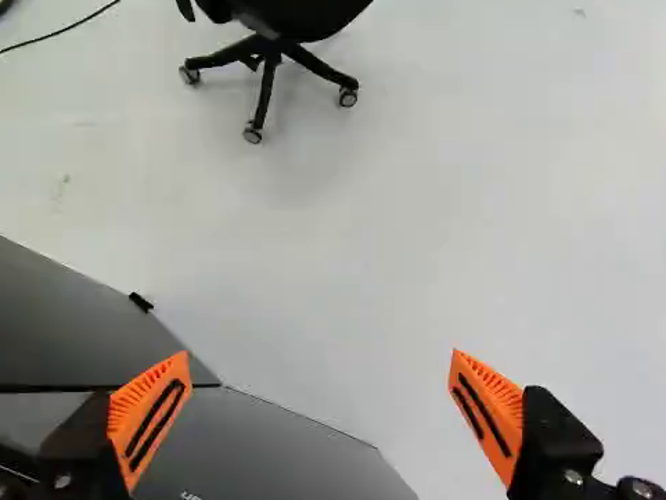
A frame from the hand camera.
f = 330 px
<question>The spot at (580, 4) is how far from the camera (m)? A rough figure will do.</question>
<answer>approximately 1.57 m</answer>
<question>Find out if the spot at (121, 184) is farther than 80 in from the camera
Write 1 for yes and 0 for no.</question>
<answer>0</answer>
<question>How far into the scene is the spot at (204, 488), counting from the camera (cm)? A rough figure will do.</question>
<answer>approximately 22 cm</answer>
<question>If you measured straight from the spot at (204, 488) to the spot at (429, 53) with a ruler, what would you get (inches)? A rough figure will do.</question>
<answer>approximately 64 in</answer>
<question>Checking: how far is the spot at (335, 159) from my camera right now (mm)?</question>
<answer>approximately 1226 mm</answer>
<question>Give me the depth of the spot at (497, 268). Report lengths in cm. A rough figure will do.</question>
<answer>approximately 109 cm</answer>
